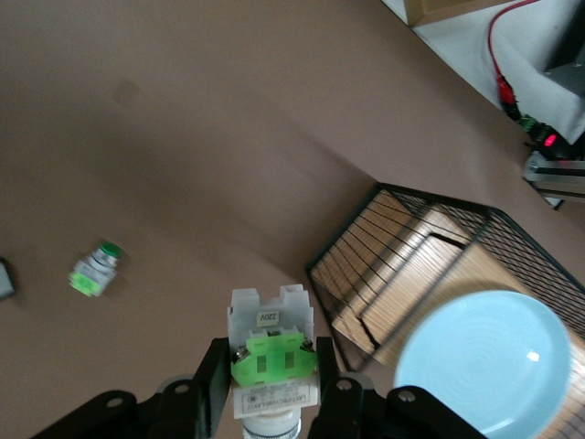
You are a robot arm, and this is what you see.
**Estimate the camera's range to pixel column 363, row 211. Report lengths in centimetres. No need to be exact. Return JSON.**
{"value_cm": 48}

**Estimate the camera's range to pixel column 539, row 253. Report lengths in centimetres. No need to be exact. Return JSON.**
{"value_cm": 26}

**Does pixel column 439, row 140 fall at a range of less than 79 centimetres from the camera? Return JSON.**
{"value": true}

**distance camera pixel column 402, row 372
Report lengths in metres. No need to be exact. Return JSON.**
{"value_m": 0.34}

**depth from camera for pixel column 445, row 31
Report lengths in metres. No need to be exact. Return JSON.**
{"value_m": 0.45}

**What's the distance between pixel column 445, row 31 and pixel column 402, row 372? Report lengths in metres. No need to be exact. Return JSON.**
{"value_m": 0.42}

